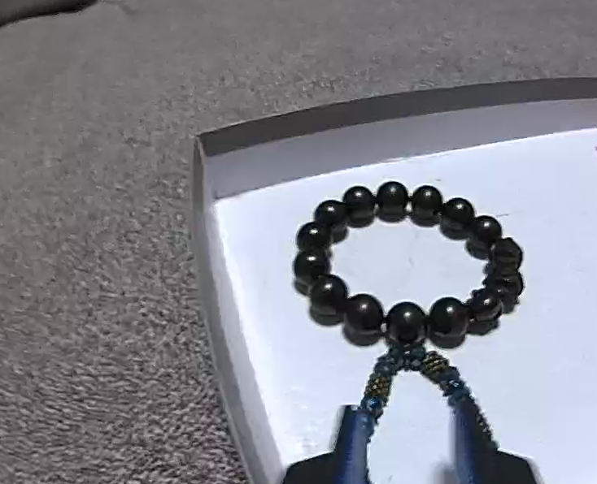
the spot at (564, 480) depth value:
0.123 m
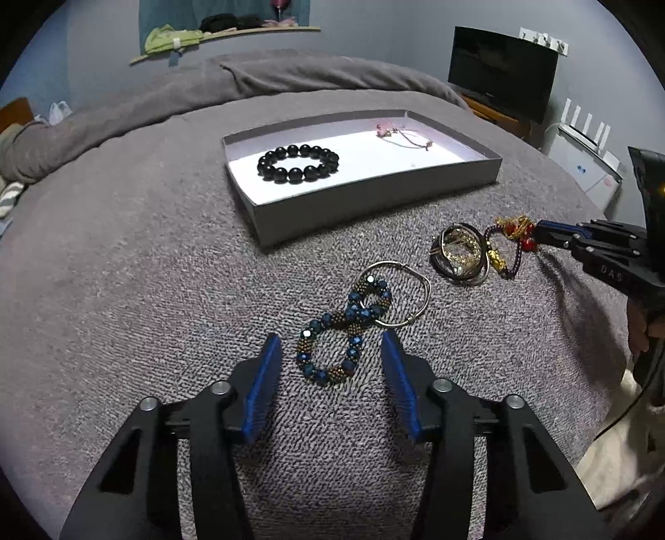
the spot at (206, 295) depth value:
0.152 m
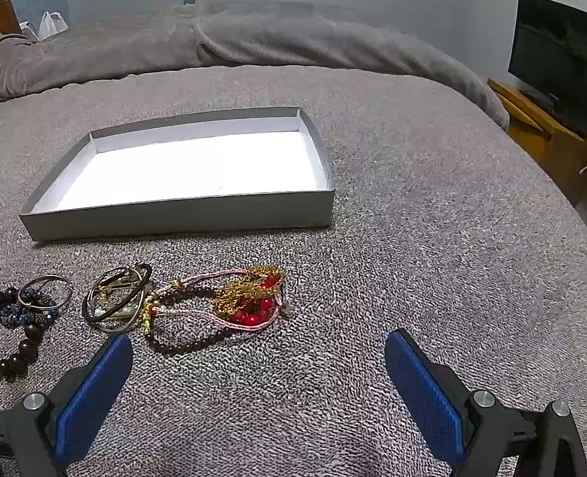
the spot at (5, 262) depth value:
0.220 m
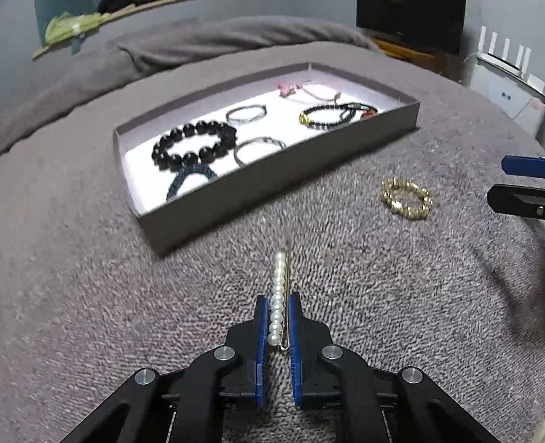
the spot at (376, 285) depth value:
0.131 m
